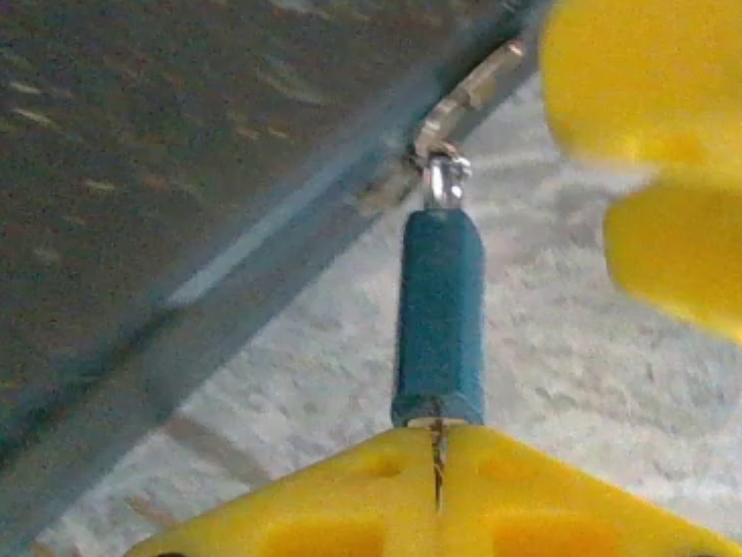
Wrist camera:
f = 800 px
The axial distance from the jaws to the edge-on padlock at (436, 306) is 1.5 cm.
